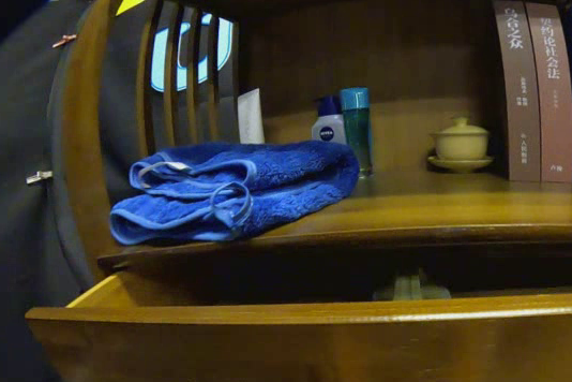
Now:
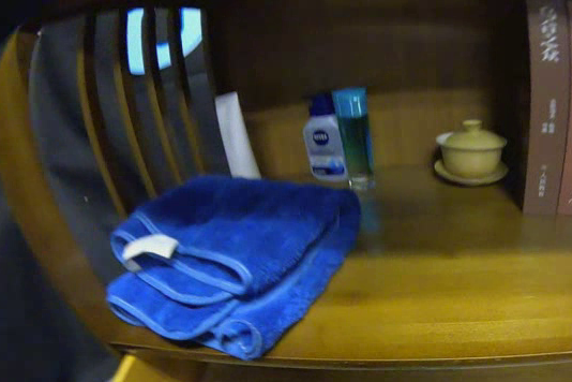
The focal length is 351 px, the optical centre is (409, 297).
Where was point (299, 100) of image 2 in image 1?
[309, 104]
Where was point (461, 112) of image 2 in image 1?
[451, 116]
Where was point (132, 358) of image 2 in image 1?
[118, 273]
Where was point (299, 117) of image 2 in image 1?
[308, 119]
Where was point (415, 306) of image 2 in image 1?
[408, 211]
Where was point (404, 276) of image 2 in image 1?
[398, 201]
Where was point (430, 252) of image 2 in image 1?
[423, 194]
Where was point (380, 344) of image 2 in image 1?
[373, 226]
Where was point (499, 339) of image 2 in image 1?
[495, 220]
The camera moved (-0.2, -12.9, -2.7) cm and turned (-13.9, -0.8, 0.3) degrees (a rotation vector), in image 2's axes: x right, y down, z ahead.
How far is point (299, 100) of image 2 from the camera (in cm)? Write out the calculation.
Match in image 1: (309, 104)
Lens distortion: too large to triangulate
Depth ≈ 38.2 cm
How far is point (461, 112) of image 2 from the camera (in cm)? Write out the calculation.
Match in image 1: (451, 116)
Lens distortion: too large to triangulate
Depth ≈ 38.9 cm
